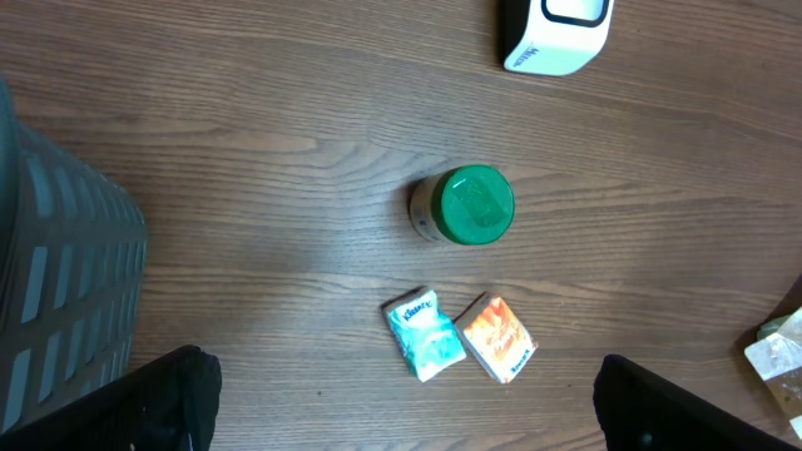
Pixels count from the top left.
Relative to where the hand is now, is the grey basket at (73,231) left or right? The grey basket at (73,231)? left.
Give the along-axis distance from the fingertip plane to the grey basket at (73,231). 8.2 cm or so.
